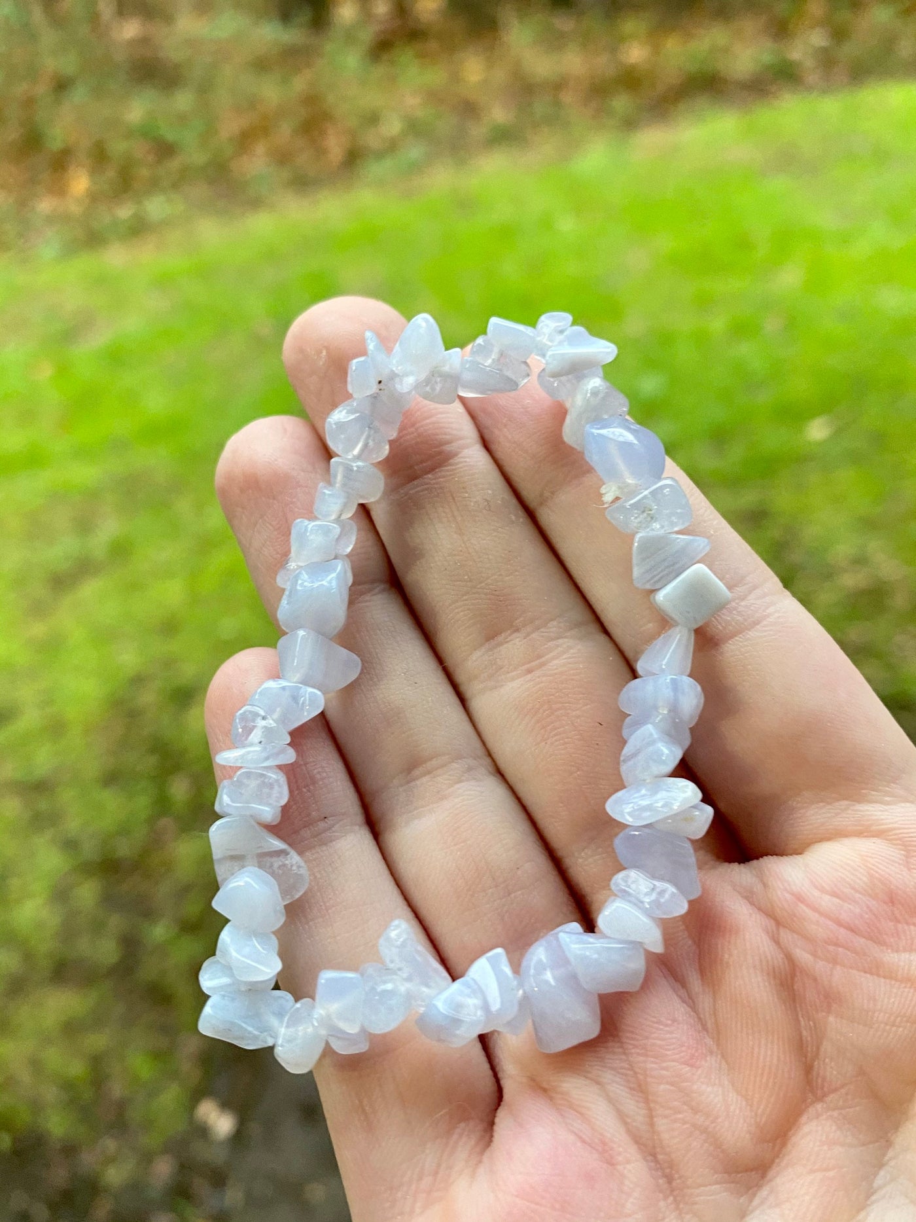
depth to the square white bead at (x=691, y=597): 6.1in
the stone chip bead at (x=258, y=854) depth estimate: 6.2in
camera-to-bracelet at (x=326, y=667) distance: 6.4in
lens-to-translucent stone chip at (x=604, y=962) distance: 5.7in
